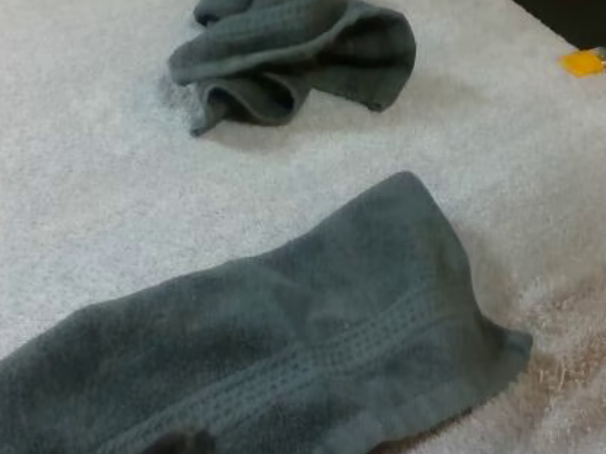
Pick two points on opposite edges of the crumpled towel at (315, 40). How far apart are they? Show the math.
True size: about 17.1 cm
Endpoints: (169, 56), (410, 30)
Size in the image = sqrt((410 - 169)^2 + (56 - 30)^2) = 242 px
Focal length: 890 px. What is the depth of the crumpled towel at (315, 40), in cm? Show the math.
Distance from the camera = focal length * true size / size in the image = 890 * 17.1 / 242 = 62.9 cm
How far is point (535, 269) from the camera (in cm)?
55.5
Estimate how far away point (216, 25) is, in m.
0.596
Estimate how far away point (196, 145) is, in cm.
56.5
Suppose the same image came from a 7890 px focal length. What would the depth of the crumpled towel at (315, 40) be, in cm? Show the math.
Distance from the camera = focal length * true size / size in the image = 7890 * 17.1 / 242 = 557.5 cm
